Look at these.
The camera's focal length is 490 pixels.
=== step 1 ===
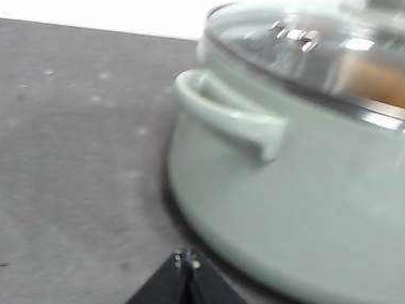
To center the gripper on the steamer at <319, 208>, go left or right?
right
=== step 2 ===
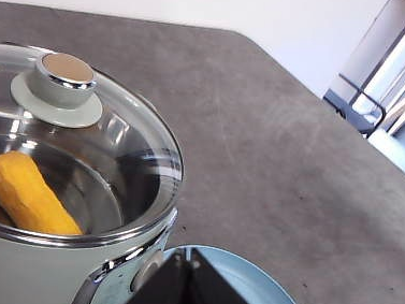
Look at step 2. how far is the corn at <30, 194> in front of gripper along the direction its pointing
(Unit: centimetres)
24.3 cm
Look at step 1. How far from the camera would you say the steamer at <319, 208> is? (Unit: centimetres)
25.9 cm
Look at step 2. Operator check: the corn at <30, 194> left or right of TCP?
left
